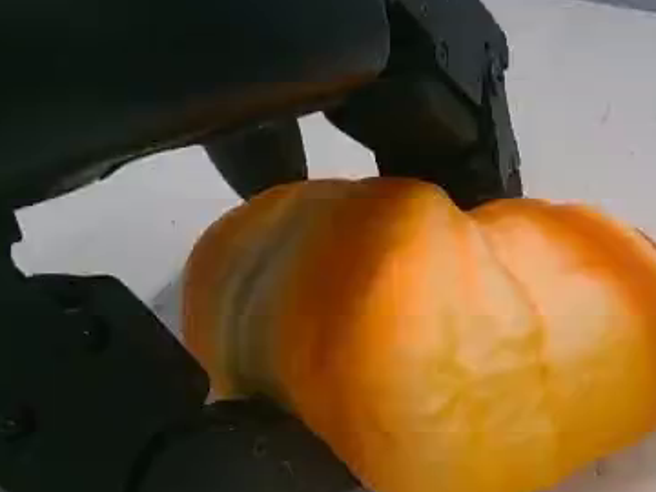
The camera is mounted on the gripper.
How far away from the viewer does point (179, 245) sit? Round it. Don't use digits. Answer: twenty-four centimetres
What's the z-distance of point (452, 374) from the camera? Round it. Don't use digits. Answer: eleven centimetres
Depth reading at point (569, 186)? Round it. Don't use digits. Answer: twenty-five centimetres
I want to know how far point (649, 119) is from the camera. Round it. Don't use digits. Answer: twenty-nine centimetres
